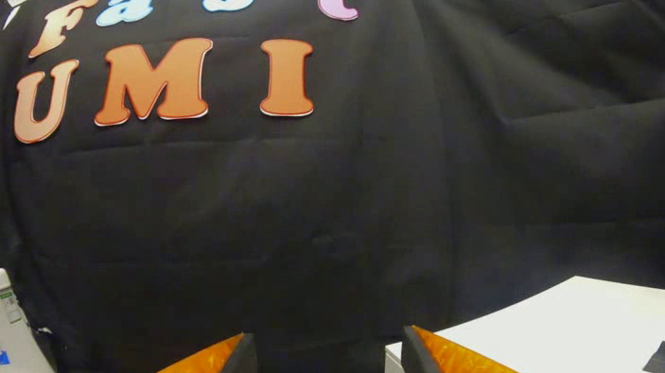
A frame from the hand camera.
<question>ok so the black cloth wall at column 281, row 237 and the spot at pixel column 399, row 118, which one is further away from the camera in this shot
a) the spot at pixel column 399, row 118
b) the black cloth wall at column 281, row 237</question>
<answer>a</answer>
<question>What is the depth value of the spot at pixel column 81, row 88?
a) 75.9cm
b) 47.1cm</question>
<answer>a</answer>
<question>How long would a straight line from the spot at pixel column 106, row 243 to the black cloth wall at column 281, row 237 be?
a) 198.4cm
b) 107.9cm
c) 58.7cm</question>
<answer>c</answer>
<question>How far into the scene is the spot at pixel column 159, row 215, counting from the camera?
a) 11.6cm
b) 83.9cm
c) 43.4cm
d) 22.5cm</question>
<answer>b</answer>
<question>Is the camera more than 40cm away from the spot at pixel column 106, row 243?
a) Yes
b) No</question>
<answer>a</answer>
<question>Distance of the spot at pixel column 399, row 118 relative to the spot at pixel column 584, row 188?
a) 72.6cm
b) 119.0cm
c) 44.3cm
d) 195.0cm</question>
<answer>a</answer>
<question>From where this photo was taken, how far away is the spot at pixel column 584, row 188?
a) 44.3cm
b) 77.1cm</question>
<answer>b</answer>
